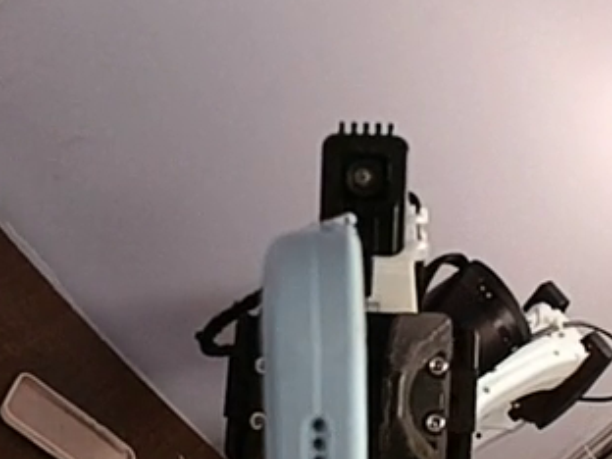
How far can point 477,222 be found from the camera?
2.549 ft

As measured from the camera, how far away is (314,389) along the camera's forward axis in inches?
2.85

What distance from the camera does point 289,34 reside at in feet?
2.532

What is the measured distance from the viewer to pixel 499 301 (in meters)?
0.335

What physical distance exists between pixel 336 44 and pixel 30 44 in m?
0.414

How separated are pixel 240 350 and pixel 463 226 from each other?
0.549 metres

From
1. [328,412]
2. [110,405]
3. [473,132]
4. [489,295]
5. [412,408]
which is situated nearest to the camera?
[328,412]

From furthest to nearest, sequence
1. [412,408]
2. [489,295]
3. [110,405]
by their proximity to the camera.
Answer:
[110,405], [489,295], [412,408]

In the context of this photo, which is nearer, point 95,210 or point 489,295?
point 489,295

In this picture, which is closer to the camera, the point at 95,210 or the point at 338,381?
the point at 338,381

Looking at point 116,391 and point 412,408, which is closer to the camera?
point 412,408

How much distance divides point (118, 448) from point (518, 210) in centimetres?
53.2

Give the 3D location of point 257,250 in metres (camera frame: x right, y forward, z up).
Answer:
(-0.059, 0.817, -0.025)

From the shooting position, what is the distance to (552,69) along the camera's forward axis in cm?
73.6

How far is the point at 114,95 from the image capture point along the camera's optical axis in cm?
81.3

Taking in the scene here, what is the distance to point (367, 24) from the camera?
75.8 centimetres

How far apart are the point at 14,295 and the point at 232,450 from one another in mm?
554

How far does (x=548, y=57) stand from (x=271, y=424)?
75.8 centimetres

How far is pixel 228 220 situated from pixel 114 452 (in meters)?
0.315

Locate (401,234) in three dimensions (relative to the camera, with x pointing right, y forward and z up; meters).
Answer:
(0.039, 0.271, -0.002)

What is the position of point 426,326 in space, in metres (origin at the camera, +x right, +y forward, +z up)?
(0.044, 0.235, -0.035)

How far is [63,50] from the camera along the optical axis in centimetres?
81.3

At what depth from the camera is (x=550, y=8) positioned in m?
0.725
